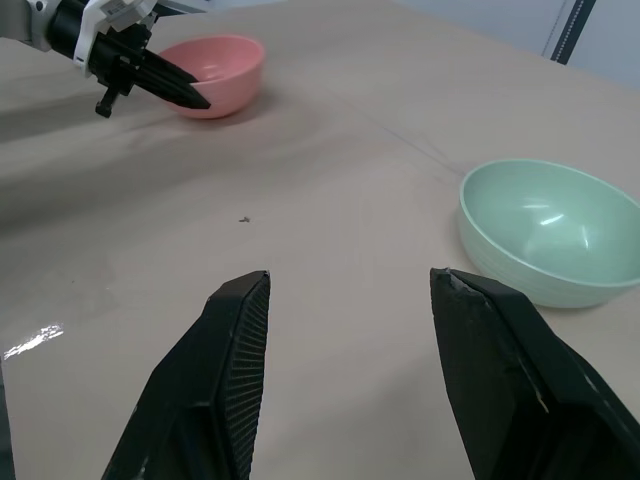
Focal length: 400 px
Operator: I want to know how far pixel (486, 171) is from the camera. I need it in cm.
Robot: 30.7 centimetres
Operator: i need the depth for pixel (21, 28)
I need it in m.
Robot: 0.330 metres
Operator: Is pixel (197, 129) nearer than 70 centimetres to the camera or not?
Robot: yes
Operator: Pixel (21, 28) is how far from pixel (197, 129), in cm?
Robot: 16.3 centimetres
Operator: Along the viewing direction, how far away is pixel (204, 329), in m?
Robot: 0.069 metres
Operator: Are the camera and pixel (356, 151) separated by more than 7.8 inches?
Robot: yes
